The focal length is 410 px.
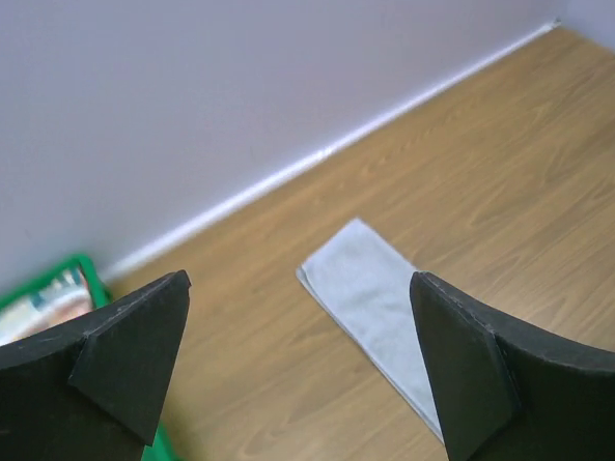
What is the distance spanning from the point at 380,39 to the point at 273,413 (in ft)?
1.71

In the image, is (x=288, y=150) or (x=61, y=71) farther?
(x=288, y=150)

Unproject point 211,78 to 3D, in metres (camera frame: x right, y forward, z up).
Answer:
(-0.115, 0.484, 0.181)

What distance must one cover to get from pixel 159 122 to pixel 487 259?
0.45m

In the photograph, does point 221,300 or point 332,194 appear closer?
point 221,300

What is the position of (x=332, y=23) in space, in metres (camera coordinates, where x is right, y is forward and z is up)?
(0.032, 0.519, 0.266)

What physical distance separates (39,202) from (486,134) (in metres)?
0.64

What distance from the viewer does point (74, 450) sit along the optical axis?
0.08 meters

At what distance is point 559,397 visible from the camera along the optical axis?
0.197 feet

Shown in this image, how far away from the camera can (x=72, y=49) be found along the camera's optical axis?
0.39m

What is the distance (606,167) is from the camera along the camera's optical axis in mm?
576

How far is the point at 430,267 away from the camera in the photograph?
0.53 meters

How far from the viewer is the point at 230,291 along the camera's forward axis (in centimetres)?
56.0

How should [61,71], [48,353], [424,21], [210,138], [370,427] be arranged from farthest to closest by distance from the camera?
[424,21], [210,138], [370,427], [61,71], [48,353]

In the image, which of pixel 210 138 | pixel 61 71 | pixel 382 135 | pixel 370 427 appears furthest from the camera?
pixel 382 135

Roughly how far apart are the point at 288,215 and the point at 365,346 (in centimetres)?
22.8

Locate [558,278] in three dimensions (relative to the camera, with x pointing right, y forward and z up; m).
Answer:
(0.316, 0.499, -0.060)

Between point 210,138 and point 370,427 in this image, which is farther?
point 210,138

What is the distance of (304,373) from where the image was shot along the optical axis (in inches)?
19.10

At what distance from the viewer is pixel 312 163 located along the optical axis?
66.7cm

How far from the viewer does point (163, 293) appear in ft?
0.42

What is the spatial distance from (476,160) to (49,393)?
2.106 ft

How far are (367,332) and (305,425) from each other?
0.13 meters
